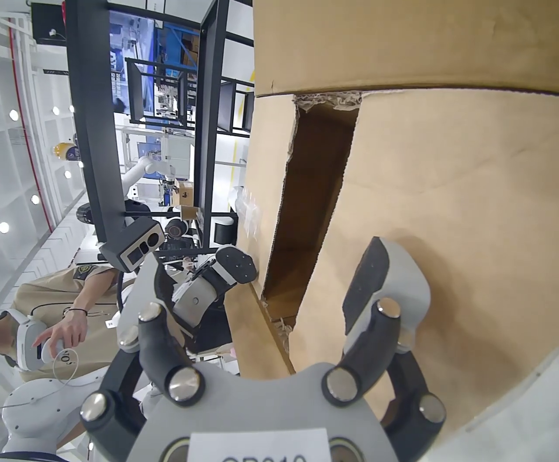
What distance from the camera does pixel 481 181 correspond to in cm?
7.3

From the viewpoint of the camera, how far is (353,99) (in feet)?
0.417

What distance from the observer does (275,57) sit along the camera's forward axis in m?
0.191

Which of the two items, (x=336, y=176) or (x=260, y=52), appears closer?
(x=260, y=52)

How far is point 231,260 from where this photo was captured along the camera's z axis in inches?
10.45

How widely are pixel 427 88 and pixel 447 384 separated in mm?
133

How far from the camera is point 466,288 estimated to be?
8.1cm

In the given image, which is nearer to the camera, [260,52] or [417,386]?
[417,386]

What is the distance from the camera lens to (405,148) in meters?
0.098

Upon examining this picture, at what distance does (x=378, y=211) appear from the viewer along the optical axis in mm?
116

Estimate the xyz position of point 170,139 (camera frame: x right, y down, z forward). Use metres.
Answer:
(-1.589, -1.412, 3.196)

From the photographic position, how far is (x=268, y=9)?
0.182 meters

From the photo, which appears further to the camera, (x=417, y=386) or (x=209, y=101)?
(x=209, y=101)

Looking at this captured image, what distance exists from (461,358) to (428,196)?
0.231ft

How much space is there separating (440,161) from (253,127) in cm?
22.0

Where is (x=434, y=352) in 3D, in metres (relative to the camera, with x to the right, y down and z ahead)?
(0.076, 0.057, 0.094)

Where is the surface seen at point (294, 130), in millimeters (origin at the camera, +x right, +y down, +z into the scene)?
(18, -88, 183)

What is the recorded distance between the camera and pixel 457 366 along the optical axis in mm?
85

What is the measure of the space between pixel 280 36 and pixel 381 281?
21.7cm

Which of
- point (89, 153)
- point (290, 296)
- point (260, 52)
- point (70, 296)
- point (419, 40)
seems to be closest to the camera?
point (419, 40)

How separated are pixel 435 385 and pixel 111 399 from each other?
13.3 cm

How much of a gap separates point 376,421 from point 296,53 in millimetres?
219

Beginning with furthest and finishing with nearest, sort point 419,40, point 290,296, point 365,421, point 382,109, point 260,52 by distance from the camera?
point 290,296, point 260,52, point 382,109, point 419,40, point 365,421
